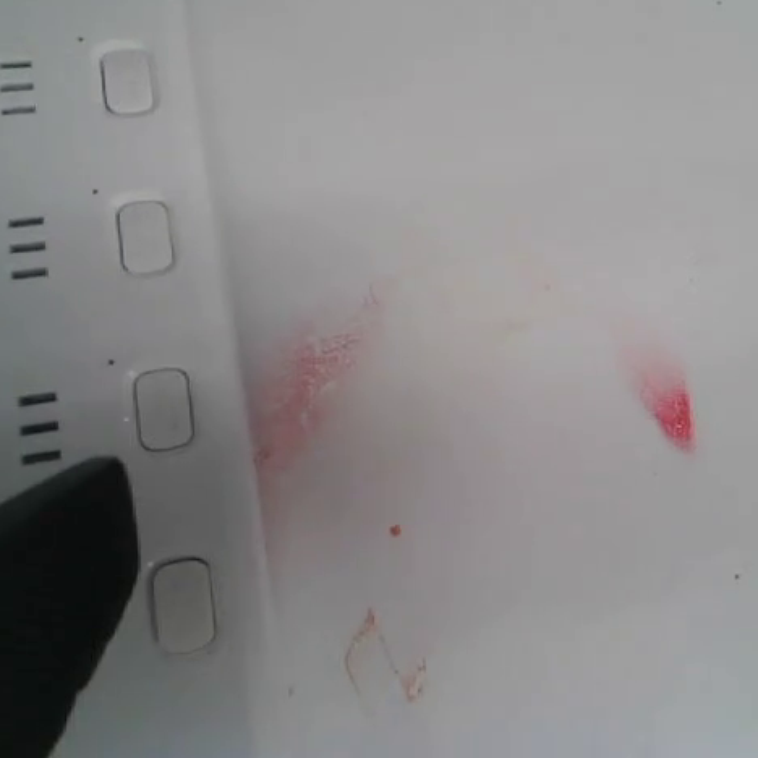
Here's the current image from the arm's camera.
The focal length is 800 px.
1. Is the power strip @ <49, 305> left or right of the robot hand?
left
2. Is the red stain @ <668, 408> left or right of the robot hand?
right
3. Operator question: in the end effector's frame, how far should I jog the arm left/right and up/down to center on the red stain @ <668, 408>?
6.2 centimetres right and 2.6 centimetres down
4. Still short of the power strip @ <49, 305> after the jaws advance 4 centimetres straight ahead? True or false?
true
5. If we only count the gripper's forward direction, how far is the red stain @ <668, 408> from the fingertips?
10.7 centimetres
